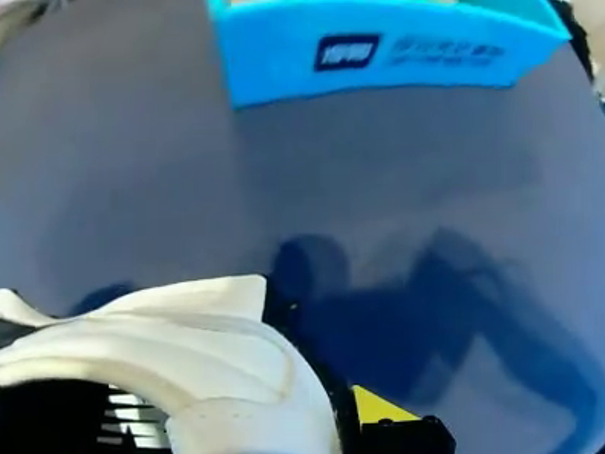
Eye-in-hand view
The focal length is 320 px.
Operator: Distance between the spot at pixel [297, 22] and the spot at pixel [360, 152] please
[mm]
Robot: Roughly 151 millimeters in a straight line.
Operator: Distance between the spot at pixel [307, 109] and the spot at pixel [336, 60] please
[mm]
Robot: Roughly 67 millimeters in a straight line.
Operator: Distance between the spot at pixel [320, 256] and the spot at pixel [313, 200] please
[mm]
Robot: Roughly 54 millimeters in a straight line.
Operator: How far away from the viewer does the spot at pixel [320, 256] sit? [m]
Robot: Roughly 0.296 meters.
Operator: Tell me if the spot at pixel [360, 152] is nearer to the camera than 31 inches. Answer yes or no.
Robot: Yes
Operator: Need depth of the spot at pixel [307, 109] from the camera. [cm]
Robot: It's 32.0 centimeters away.
